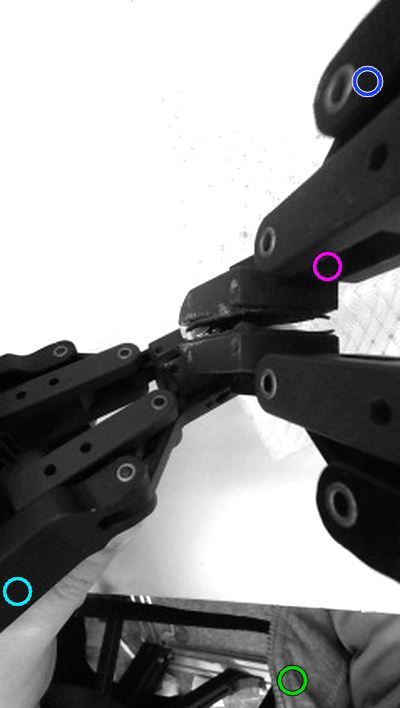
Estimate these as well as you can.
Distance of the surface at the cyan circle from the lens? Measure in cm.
9 cm
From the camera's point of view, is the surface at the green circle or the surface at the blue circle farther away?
the surface at the green circle
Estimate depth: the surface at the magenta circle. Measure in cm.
7 cm
